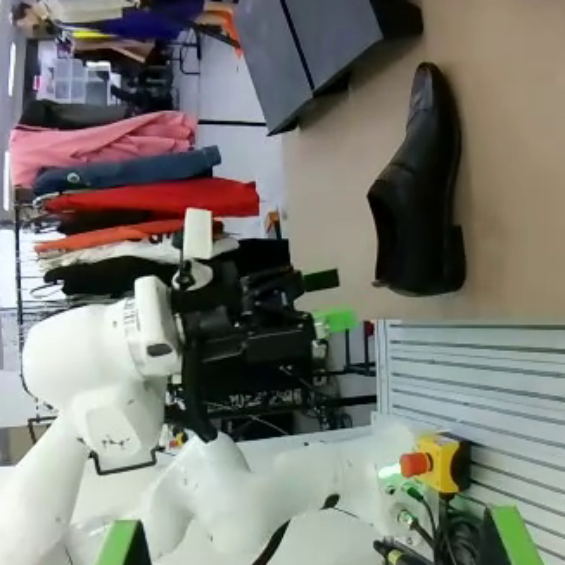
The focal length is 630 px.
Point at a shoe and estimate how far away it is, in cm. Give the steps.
Pixel: (420, 249)
Opposite edges: (374, 181), (456, 178)
Apparent span = √((456 − 374)² + (181 − 178)²) = 82 px
True span ≈ 9.4 cm
Depth = focal length × true span / apparent span = 630 × 9.4 / 82 = 72.2 cm
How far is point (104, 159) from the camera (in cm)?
208.8
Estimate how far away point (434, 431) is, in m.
1.042
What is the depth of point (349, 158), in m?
0.947
